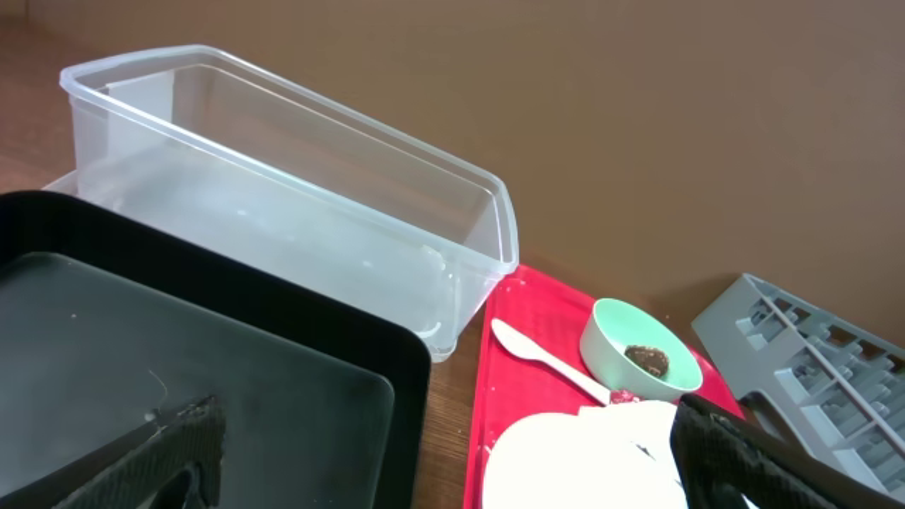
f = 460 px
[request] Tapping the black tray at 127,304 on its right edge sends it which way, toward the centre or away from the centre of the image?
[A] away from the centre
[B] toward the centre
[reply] A
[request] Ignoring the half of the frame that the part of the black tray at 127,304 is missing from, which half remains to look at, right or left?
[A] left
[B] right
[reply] A
